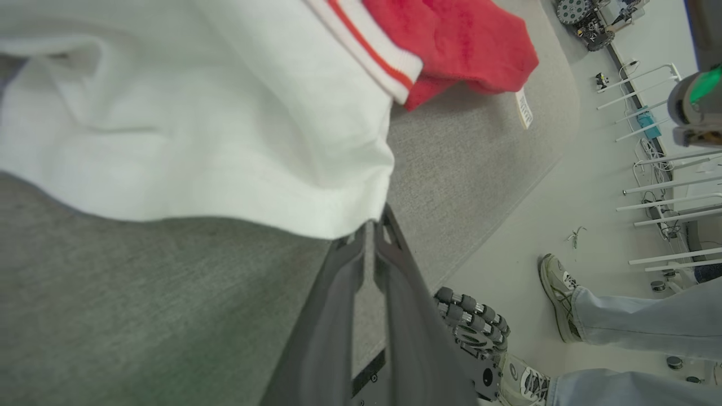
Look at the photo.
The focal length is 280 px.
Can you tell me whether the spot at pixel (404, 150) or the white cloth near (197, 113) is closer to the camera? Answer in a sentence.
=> The nearer to the camera, of the spot at pixel (404, 150) and the white cloth near (197, 113), is the white cloth near (197, 113).
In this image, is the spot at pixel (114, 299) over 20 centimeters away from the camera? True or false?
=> False
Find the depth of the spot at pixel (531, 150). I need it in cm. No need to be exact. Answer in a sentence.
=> The spot at pixel (531, 150) is at a depth of 26 centimeters.
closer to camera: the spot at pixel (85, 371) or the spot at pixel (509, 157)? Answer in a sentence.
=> Of the spot at pixel (85, 371) and the spot at pixel (509, 157), the shallower in depth is the spot at pixel (85, 371).
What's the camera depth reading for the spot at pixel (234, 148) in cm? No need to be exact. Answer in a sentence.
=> The picture puts the spot at pixel (234, 148) at a depth of 9 centimeters.
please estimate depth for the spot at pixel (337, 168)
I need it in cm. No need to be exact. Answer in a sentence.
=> The camera sees the spot at pixel (337, 168) at a depth of 10 centimeters.
